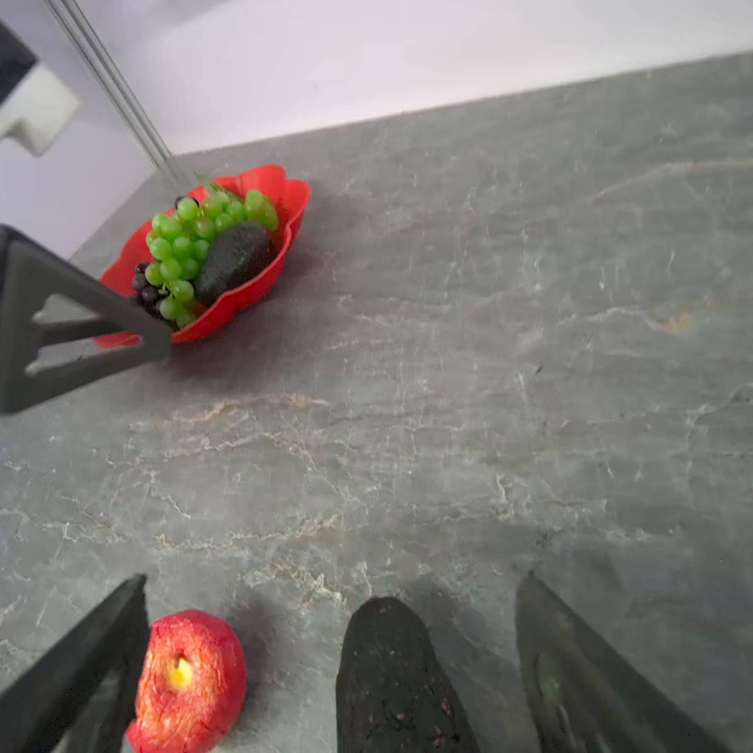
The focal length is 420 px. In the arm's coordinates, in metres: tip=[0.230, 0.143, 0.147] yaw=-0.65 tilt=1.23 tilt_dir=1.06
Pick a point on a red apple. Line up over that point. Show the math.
Red apple: at (192, 679)
Going straight down, the gripper lands at: (416, 671)
Gap right in the picture ≈ -0.100 m
Gap up in the picture ≈ 0.003 m
Picture right, in the arm's axes = (cos(yaw), sin(yaw)) = (cos(-0.65), sin(-0.65)) = (0.796, -0.605)
Picture up, in the arm's axes = (-sin(yaw), cos(yaw)) = (0.605, 0.796)
Move = gap right · picture right + gap up · picture up = -0.100 · (0.796, -0.605) + 0.003 · (0.605, 0.796) = (-0.078, 0.063) m
Target = tip + move = (0.230, 0.143) + (-0.078, 0.063) = (0.152, 0.206) m
Length of the move = √((-0.078)² + 0.063²) = 0.100 m
Lined up before the move (within 0.02 m)? 0.100 ≥ 0.02, so no
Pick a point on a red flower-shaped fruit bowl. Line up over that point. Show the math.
Red flower-shaped fruit bowl: at (287, 196)
Going straight down, the gripper lands at: (416, 671)
Gap right in the picture ≈ -0.075 m
Gap up in the picture ≈ 0.391 m
Picture right, in the arm's axes = (cos(yaw), sin(yaw)) = (cos(-0.65), sin(-0.65)) = (0.796, -0.605)
Picture up, in the arm's axes = (-sin(yaw), cos(yaw)) = (0.605, 0.796)
Move = gap right · picture right + gap up · picture up = -0.075 · (0.796, -0.605) + 0.391 · (0.605, 0.796) = (0.177, 0.357) m
Target = tip + move = (0.230, 0.143) + (0.177, 0.357) = (0.407, 0.500) m
Length of the move = √(0.177² + 0.357²) = 0.398 m
Lined up before the move (within 0.02 m)? 0.398 ≥ 0.02, so no
